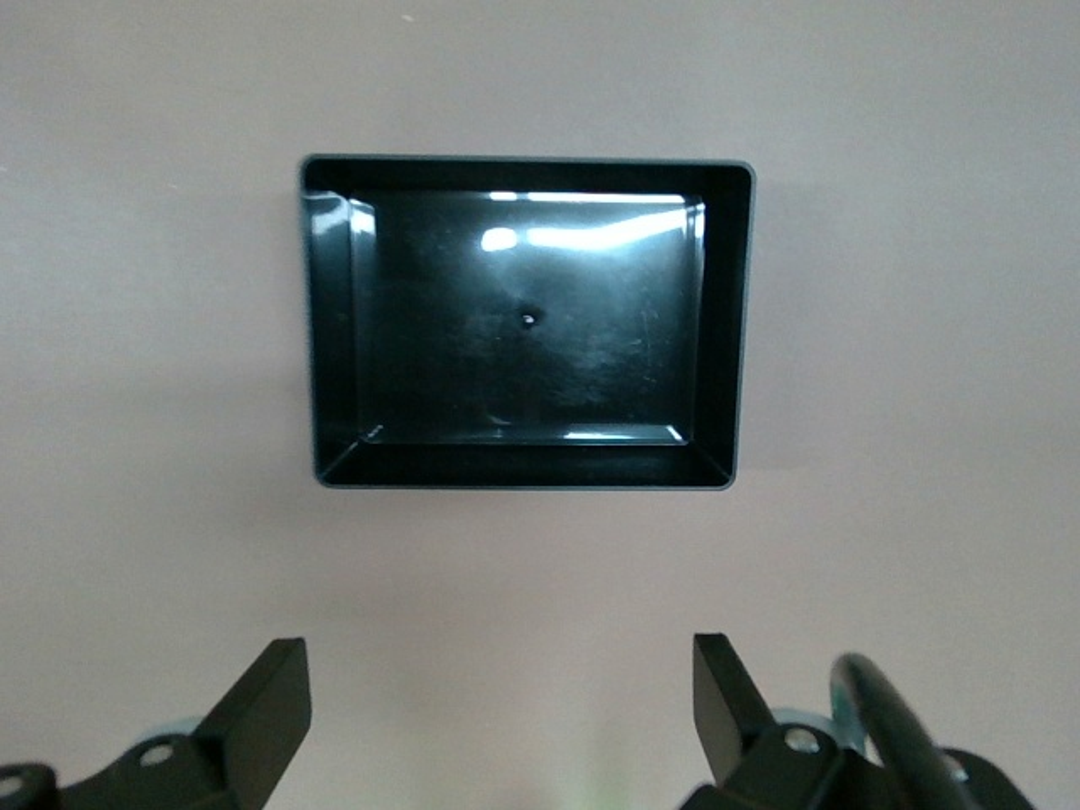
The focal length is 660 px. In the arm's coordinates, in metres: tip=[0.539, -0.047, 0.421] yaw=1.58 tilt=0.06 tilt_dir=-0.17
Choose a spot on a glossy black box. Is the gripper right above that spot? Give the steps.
Glossy black box: pixel (527, 321)
Going straight down, the gripper lands at: (532, 389)
Error right in the picture ≈ -0.003 m
Error up in the picture ≈ 0.061 m
Picture right, in the arm's axes = (cos(yaw), sin(yaw)) = (cos(1.58), sin(1.58)) = (-0.009, 1.000)
Picture up, in the arm's axes = (-sin(yaw), cos(yaw)) = (-1.000, -0.009)
Move = error right * picture right + error up * picture up = -0.003 * (-0.009, 1.000) + 0.061 * (-1.000, -0.009) = (-0.061, -0.004) m
Target = tip + move = (0.539, -0.047) + (-0.061, -0.004) = (0.478, -0.051) m
Length of the move = sqrt((-0.061)^2 + (-0.004)^2) = 0.061 m
Lined up (within 0.02 m)? 0.061 >= 0.02, so no
